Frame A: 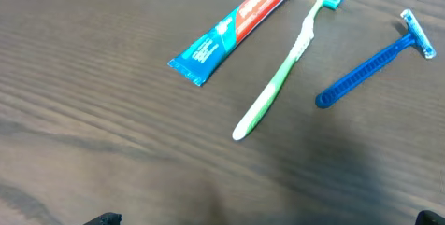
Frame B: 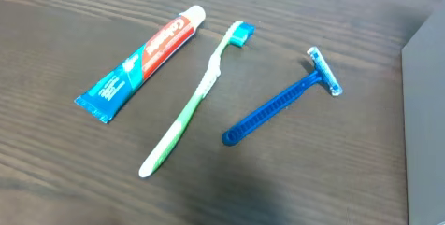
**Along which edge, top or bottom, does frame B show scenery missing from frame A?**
Top

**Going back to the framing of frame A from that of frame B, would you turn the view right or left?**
Left

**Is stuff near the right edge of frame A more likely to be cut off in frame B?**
No

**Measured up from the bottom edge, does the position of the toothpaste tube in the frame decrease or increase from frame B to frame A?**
Increase

